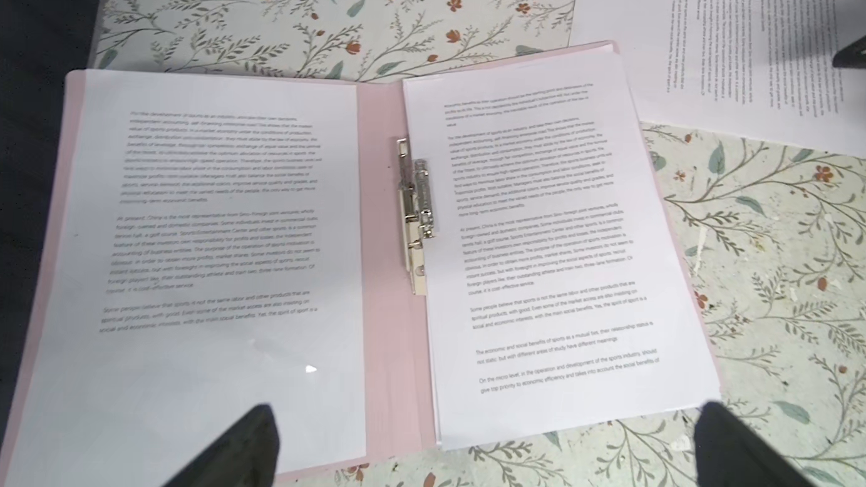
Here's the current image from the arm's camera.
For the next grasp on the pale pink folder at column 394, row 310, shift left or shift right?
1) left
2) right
1
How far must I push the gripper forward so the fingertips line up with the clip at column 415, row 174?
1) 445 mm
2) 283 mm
2
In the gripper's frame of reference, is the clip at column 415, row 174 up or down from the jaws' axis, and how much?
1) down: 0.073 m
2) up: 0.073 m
1
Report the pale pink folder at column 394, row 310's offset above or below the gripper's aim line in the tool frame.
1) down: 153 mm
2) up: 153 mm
1
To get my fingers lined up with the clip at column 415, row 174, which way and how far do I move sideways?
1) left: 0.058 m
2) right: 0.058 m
1
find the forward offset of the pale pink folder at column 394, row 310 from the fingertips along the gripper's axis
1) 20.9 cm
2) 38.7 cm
1
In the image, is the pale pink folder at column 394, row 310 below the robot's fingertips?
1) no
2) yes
1
